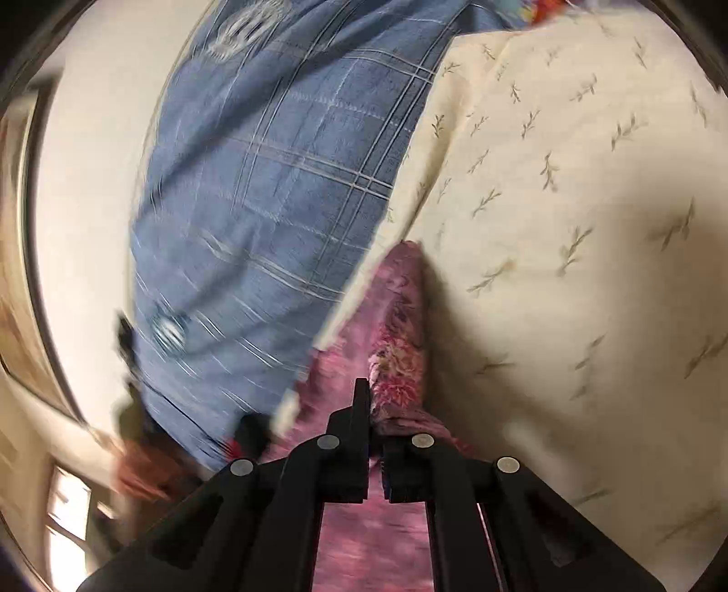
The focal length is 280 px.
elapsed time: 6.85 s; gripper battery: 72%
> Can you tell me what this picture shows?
A black gripper reaches toward a pink floral cloth lying on a cream sheet with a small sprig print, beside a blue fabric with pale plaid-like lines.
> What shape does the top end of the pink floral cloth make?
A narrow, rounded peak
> I'd like the distance from the camera to the blue cover near (273, 182).
approx. 29.1 cm
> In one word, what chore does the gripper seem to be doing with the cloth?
Folding
> Report the depth value at point (350, 480).
approx. 7.0 cm
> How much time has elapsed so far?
6.85 s
> how far away is point (326, 145) from the camera in this shot
approx. 26.6 cm
> So which is further, point (135, 231) or point (527, 430)?
point (135, 231)
